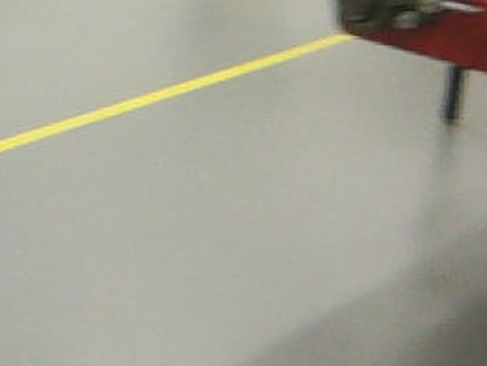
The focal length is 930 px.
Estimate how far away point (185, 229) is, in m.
1.961
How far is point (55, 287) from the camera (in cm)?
176.5
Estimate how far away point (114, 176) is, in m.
2.193
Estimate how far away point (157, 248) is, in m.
1.875
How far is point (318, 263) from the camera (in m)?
1.807
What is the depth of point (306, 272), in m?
1.771
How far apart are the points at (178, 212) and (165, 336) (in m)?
0.455
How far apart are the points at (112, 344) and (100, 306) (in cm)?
13.0
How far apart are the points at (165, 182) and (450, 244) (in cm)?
64.5
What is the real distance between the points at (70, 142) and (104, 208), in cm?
37.3
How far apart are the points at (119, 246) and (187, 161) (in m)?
0.484
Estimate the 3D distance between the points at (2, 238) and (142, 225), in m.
0.294
